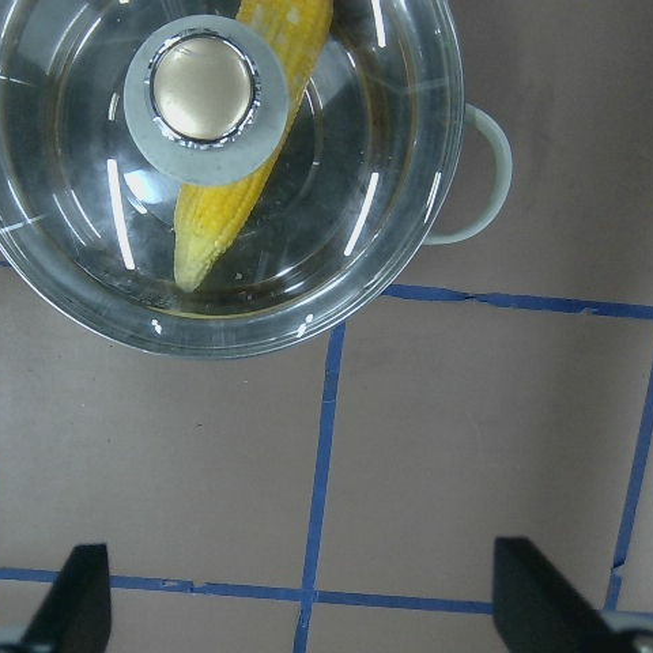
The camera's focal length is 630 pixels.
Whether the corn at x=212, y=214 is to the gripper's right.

nope

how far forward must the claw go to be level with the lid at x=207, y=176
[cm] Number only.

12.3

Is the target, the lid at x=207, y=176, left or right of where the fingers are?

left

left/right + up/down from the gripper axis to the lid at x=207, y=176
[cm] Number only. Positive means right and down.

[-3.1, -10.9]

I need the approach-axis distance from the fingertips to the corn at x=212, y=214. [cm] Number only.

20.2

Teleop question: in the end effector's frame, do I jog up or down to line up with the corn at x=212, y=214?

up

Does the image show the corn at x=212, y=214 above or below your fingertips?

above

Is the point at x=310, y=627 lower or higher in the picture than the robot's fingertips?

lower

